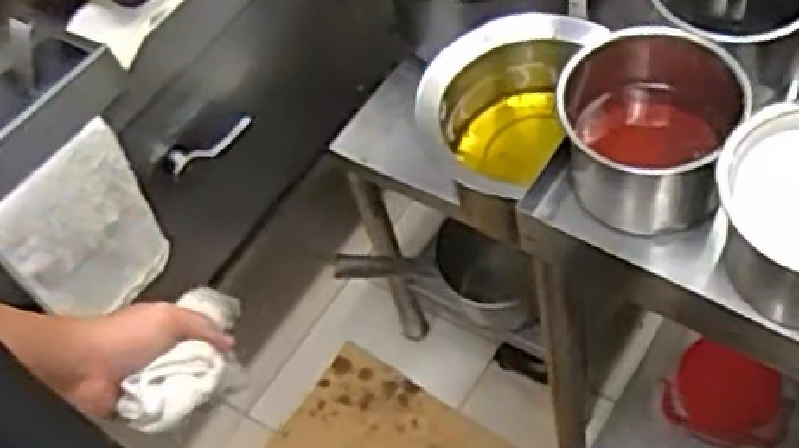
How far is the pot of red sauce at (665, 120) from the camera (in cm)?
87.8
